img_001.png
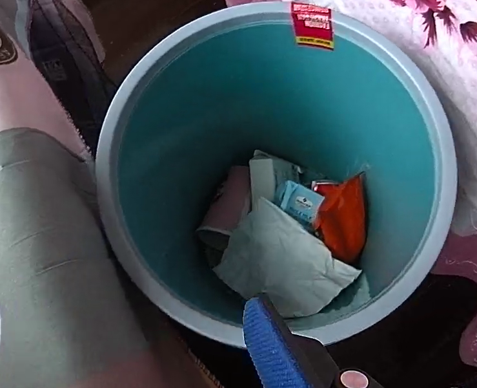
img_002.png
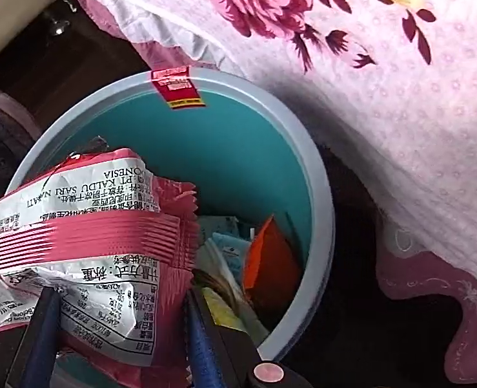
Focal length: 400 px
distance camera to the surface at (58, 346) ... 0.100 meters
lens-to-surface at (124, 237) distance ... 0.103 meters
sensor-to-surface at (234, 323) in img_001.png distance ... 0.216 meters
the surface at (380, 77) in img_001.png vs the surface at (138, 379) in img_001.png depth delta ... 0.101 meters
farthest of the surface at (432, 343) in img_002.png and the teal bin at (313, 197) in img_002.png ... the surface at (432, 343) in img_002.png
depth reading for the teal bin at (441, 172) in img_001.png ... 0.227 meters
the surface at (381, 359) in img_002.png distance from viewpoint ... 0.430 meters
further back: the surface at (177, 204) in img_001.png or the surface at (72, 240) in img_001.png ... the surface at (177, 204) in img_001.png
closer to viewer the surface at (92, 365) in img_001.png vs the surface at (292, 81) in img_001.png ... the surface at (92, 365) in img_001.png
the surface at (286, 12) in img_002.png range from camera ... 0.250 meters
